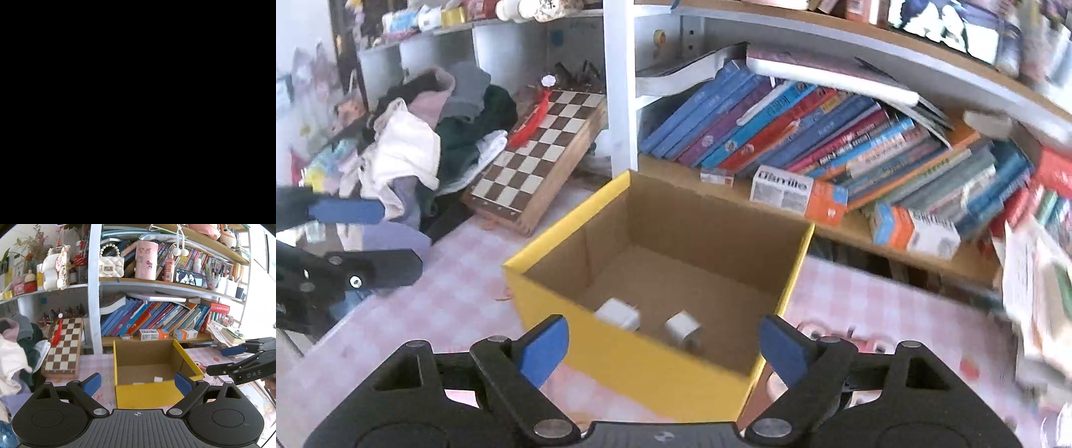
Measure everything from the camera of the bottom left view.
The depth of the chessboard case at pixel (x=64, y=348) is 428 millimeters.
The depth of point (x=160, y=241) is 447 millimeters.
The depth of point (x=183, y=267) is 532 millimeters.
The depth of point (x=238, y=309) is 700 millimeters.
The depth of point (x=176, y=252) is 386 millimeters.
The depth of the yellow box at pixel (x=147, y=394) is 297 millimeters.
